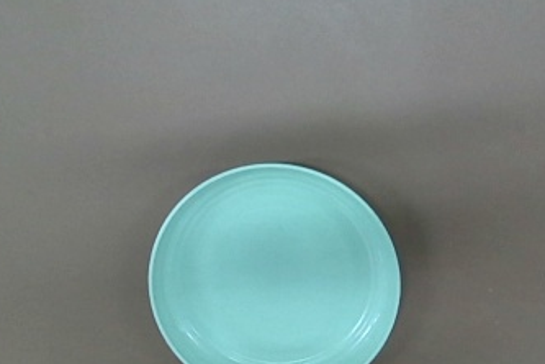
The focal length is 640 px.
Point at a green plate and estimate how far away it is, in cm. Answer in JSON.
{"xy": [274, 266], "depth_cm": 51.7}
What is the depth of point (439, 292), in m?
0.52
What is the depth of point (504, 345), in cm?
53.1
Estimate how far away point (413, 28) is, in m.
0.48
